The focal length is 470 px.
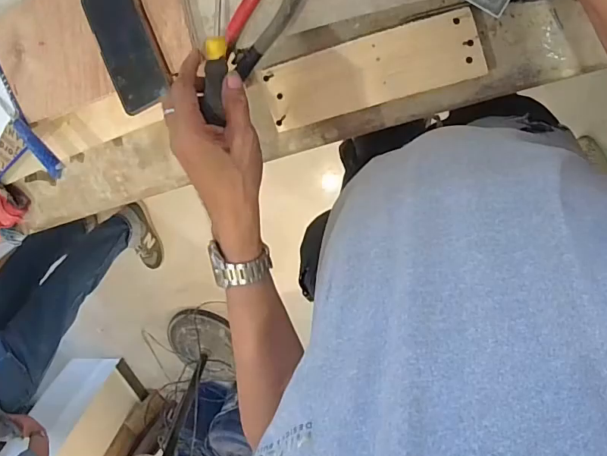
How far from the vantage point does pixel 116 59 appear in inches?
19.82

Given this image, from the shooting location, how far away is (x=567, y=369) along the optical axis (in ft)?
0.639

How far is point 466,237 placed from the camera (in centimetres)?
28.9

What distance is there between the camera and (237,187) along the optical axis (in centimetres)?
42.0

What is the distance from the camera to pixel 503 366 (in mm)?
216

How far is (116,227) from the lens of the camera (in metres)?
1.765

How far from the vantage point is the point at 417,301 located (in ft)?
0.881

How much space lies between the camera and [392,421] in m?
0.220

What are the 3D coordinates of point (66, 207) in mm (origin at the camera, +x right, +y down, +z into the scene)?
(-421, -20, 745)

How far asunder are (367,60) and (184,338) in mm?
1909

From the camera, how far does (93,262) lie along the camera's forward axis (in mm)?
1625

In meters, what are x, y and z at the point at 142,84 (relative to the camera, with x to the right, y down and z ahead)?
(-0.196, -0.159, 0.509)

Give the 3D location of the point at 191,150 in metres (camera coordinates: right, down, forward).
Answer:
(-0.104, -0.068, 0.417)
